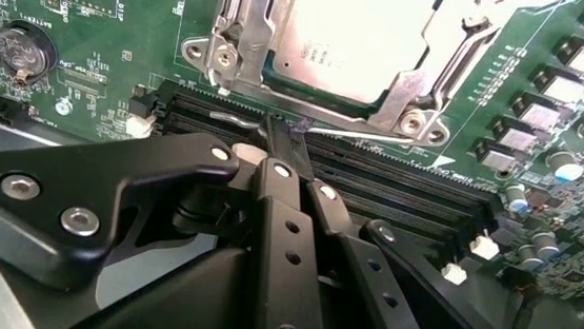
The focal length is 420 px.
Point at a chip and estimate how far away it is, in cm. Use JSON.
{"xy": [363, 17], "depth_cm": 12.4}
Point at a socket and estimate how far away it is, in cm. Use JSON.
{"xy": [275, 75], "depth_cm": 14.7}
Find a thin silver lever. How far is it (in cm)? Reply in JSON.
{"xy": [353, 131], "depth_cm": 16.0}
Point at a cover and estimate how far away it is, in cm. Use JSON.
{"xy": [248, 11], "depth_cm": 13.1}
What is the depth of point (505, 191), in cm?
16.3
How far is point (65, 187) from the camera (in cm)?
7.6
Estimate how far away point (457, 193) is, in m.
0.164
